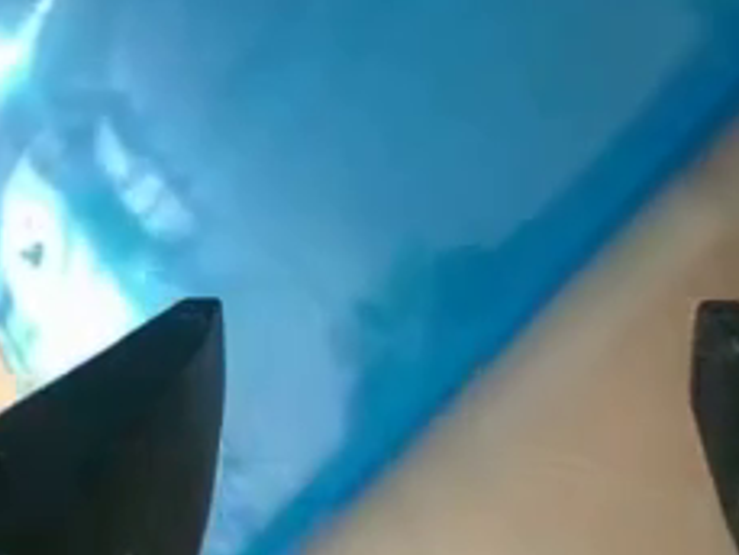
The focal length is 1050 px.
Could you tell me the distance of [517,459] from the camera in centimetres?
12.8

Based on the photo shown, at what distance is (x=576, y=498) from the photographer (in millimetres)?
123

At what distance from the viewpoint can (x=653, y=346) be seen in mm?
114

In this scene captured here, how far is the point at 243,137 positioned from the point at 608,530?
2.73 inches

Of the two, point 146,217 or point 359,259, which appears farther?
point 146,217

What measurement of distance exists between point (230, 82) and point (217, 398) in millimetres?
60

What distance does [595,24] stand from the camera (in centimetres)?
11.0

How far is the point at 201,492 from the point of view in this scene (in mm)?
95

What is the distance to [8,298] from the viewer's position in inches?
7.26

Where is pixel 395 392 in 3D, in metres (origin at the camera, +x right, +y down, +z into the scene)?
(0.003, 0.014, 0.135)

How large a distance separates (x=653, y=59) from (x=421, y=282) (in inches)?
1.58

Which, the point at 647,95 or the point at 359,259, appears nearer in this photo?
the point at 647,95

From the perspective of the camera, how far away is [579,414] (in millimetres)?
121

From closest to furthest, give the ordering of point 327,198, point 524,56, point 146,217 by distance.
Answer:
point 524,56, point 327,198, point 146,217

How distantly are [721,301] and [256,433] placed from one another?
0.070 metres

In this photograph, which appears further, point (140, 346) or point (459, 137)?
point (459, 137)

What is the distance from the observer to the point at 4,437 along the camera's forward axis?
0.074m

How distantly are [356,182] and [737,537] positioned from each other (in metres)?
0.060

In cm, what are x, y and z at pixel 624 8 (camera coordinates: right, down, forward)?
(2.7, -2.8, 10.7)

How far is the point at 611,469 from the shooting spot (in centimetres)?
11.9

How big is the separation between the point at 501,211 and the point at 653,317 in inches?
0.82

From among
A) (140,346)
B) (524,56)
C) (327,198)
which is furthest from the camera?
(327,198)

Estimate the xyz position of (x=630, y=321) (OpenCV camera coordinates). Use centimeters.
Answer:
(2.9, 0.5, 11.5)
